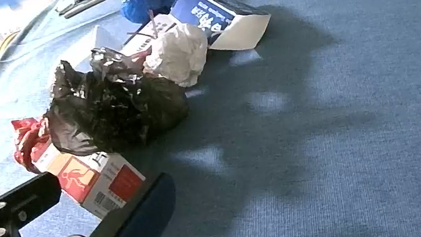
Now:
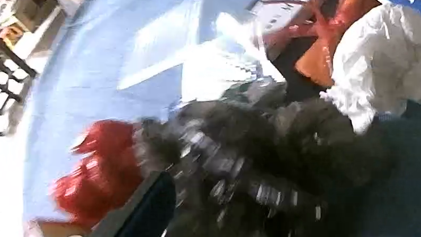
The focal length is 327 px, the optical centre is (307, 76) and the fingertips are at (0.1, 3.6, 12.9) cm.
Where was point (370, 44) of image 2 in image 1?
[167, 43]
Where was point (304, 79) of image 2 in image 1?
[142, 67]
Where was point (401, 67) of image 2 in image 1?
[187, 52]
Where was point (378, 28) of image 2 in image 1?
[171, 32]
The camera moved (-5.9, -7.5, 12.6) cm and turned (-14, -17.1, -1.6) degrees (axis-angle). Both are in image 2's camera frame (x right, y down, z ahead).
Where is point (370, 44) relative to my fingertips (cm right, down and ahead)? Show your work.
Same point in image 1: (167, 43)
Lens distortion: too large to triangulate
Depth by eye ≈ 12.0 cm
Right of the camera = (x − centre x) × depth / focal length = (370 − 307) × 12.0 / 327 = 2.3 cm
Down from the camera = (y − centre y) × depth / focal length = (44 − 76) × 12.0 / 327 = -1.2 cm
From the fingertips = (right, down, depth) − fingertips = (2.3, -1.2, 12.0) − (0.1, 3.6, 12.9) = (2.2, -4.8, -0.9) cm
Would the fingertips close on that exact spot? no
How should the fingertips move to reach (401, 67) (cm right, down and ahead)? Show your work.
Same point in image 1: (187, 52)
Lens distortion: too large to triangulate
Depth by eye ≈ 12.7 cm
Right of the camera ≈ 3.8 cm
Down from the camera ≈ -0.4 cm
From the fingertips = (right, down, depth) − fingertips = (3.8, -0.4, 12.7) − (0.1, 3.6, 12.9) = (3.7, -4.0, -0.2) cm
Would the fingertips close on that exact spot? no
